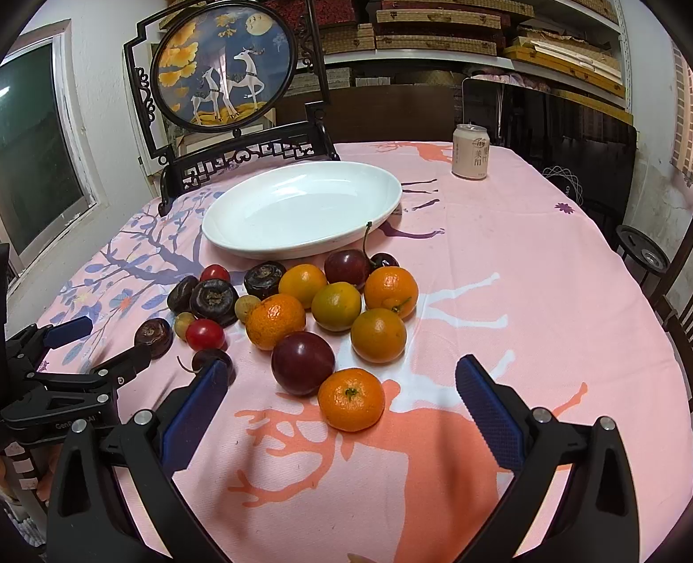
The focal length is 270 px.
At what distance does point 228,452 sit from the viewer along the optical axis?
0.438 ft

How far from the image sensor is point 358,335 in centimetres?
17.4

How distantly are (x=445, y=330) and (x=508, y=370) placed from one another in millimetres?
58

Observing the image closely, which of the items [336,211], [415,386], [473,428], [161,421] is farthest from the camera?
[336,211]

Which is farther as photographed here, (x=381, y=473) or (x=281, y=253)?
(x=281, y=253)

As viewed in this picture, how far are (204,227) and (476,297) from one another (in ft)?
0.978

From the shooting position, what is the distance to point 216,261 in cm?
29.7

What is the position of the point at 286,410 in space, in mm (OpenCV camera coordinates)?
(-39, 83, 159)

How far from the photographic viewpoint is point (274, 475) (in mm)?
124

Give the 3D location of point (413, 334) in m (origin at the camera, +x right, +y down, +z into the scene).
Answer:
(0.050, 0.039, 0.195)

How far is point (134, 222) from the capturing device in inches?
17.79

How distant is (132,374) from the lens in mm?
129

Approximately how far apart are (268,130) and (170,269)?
0.362 meters

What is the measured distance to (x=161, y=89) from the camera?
1.157 feet

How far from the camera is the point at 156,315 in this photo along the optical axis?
23.7 cm

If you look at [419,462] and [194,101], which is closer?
[419,462]

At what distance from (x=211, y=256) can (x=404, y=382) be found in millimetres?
266

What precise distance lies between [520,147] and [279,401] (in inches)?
110.21

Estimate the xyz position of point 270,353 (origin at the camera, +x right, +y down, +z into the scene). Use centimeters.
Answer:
(-5.7, 5.5, 19.6)

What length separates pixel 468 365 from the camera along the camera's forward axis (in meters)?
0.100

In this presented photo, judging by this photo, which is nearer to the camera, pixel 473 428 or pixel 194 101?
pixel 473 428

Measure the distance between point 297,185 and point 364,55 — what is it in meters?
0.962

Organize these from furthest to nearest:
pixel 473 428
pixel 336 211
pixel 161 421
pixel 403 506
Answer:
pixel 336 211
pixel 473 428
pixel 403 506
pixel 161 421
